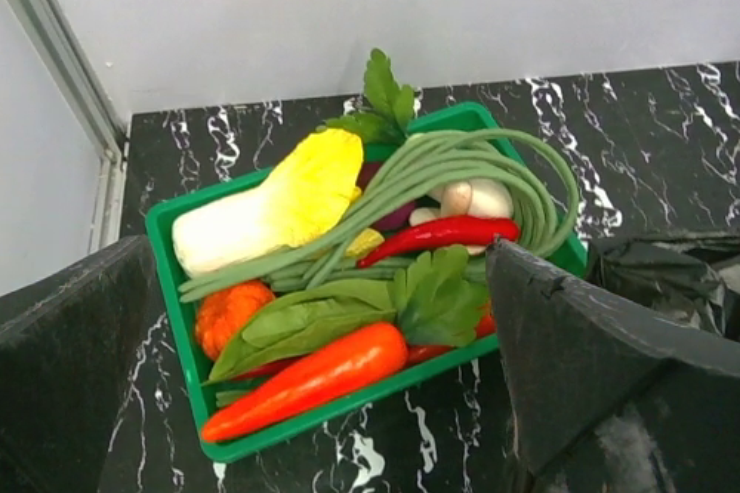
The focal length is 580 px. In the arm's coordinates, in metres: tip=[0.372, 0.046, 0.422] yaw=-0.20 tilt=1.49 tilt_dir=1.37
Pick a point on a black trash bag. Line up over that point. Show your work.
Black trash bag: at (720, 283)
Where the gripper would land: (337, 486)
Offset right in the image ≈ 0.181 m
Offset up in the image ≈ 0.043 m
Image right, in the arm's axes = (cos(yaw), sin(yaw)) = (cos(-0.20), sin(-0.20)) = (0.980, -0.199)
Image up, in the arm's axes = (-sin(yaw), cos(yaw)) = (0.199, 0.980)
Move = offset right × image right + offset up × image up = 0.181 × (0.980, -0.199) + 0.043 × (0.199, 0.980) = (0.186, 0.006) m
Target = tip + move = (0.372, 0.046) + (0.186, 0.006) = (0.558, 0.052) m
Length of the move = √(0.186² + 0.006²) = 0.186 m
Lined up already (within 0.02 m)? 0.186 ≥ 0.02, so no
